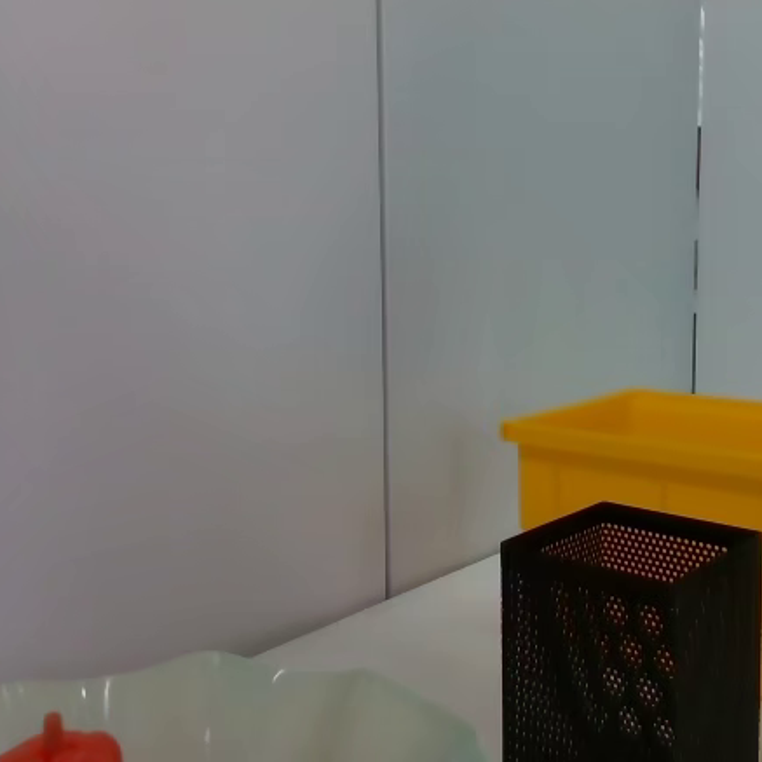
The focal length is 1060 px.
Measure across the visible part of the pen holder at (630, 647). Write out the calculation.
Physical span ≈ 9.6 cm
Edge pixels: (503, 632), (761, 632)
Span in pixels = 761 − 503 = 258 px
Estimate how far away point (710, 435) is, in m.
0.628
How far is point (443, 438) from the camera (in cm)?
67.0
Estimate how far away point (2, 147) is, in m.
0.423
